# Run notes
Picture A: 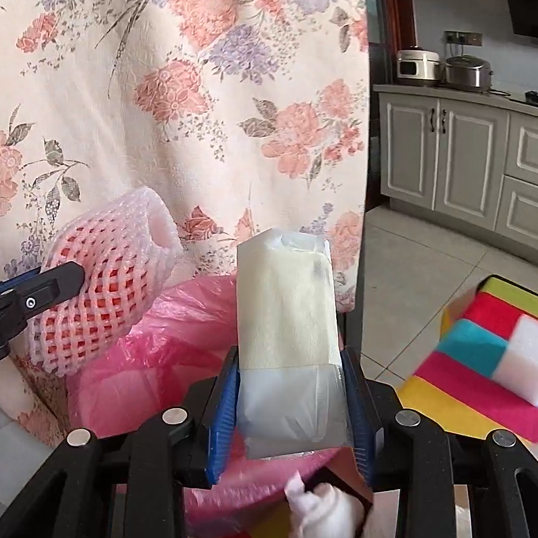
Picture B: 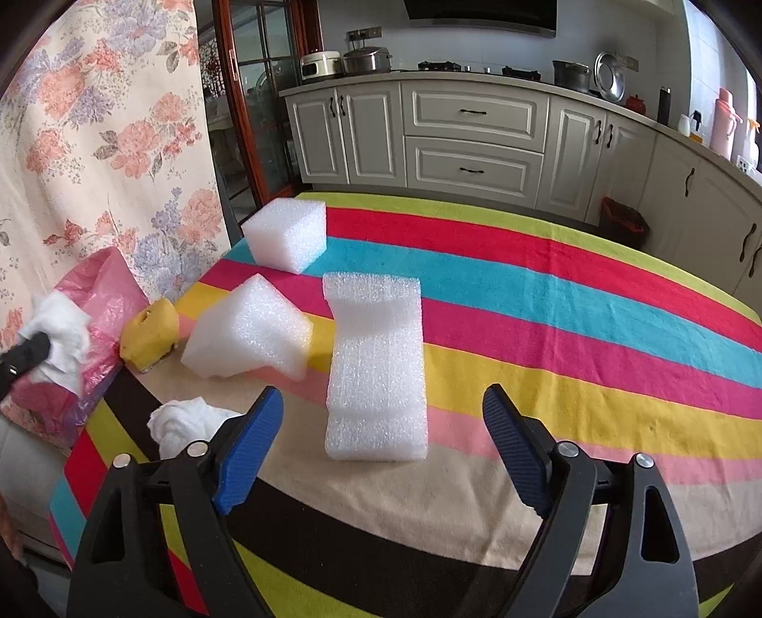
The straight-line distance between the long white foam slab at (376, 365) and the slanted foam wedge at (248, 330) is 78 millimetres.
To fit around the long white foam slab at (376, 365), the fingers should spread 51 millimetres.
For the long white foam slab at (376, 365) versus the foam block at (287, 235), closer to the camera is the long white foam slab.
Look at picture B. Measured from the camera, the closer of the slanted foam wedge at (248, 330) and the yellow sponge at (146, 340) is the slanted foam wedge.
